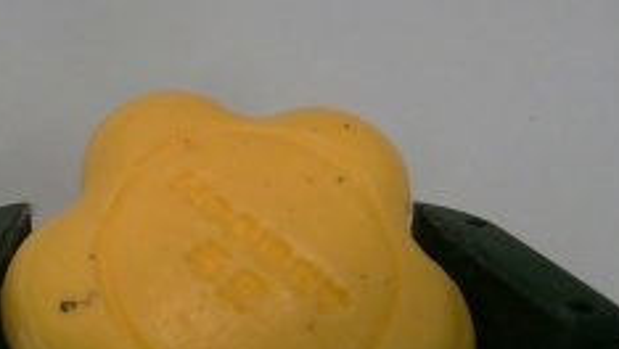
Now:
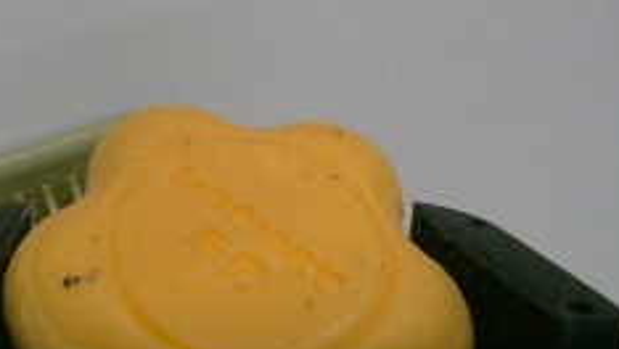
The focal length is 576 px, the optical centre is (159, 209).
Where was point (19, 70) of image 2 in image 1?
out of view
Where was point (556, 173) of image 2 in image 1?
out of view
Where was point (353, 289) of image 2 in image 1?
moved
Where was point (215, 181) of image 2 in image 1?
moved
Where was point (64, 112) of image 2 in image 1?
out of view
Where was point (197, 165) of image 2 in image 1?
moved
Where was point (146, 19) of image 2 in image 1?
out of view
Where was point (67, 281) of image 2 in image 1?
moved
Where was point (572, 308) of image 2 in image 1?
on the gripper
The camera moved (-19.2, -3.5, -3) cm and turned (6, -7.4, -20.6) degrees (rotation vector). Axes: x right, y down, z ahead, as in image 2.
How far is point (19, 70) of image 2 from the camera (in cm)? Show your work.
Same point in image 1: out of view, so can't triangulate
Depth by eye ~ 22.3 cm
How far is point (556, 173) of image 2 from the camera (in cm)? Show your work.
Same point in image 1: out of view, so can't triangulate
Depth by eye ~ 20.6 cm
